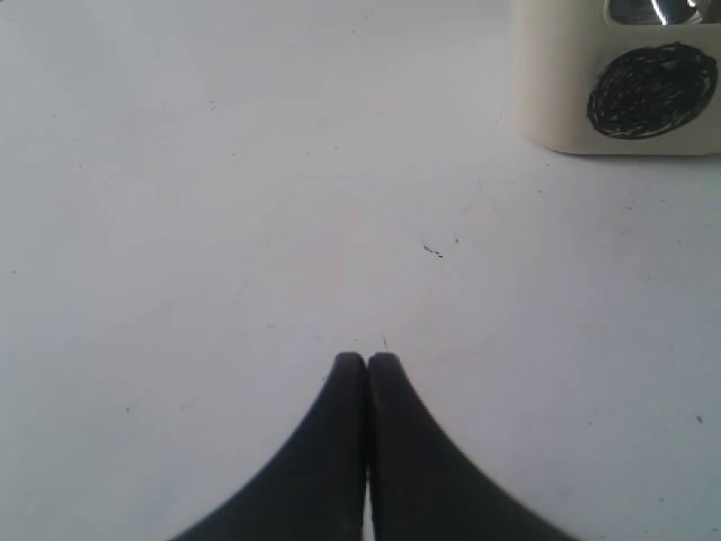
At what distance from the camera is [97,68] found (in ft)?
1.792

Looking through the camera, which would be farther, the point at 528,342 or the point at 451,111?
the point at 451,111

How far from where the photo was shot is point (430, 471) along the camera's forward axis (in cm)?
7.4

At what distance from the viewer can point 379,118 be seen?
0.433 m

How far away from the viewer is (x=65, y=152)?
439 millimetres

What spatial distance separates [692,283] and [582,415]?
10.4cm

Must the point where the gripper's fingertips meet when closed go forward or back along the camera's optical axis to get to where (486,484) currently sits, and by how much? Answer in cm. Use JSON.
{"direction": "back", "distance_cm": 5.0}

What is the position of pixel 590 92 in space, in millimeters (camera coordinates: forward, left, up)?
(331, -137, 90)

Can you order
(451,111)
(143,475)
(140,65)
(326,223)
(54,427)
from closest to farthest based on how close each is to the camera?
(143,475)
(54,427)
(326,223)
(451,111)
(140,65)

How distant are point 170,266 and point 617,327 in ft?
0.817

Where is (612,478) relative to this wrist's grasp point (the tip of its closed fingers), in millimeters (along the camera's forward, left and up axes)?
(103, -98, -61)

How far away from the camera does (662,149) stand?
35.2cm

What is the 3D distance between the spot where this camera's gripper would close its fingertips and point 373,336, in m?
0.164

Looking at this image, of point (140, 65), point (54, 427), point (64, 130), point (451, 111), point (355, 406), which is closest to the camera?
point (355, 406)

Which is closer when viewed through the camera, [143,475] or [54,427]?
[143,475]

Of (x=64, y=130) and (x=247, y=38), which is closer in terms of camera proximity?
(x=64, y=130)

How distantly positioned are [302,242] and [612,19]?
211mm

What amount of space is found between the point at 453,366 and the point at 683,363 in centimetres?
10.4

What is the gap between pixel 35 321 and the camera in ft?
1.023

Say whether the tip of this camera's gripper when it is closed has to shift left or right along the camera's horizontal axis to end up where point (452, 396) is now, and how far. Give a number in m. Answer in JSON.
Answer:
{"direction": "right", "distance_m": 0.041}

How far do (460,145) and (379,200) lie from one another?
3.18 inches

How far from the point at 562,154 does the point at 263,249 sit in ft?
0.692

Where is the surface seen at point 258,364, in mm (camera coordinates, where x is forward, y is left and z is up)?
(276, 51, -59)

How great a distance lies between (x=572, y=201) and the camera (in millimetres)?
345

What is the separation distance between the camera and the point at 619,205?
0.338 meters

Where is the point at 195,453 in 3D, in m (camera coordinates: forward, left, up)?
(0.246, 0.072, -0.092)

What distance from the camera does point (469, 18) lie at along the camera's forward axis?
0.548 meters
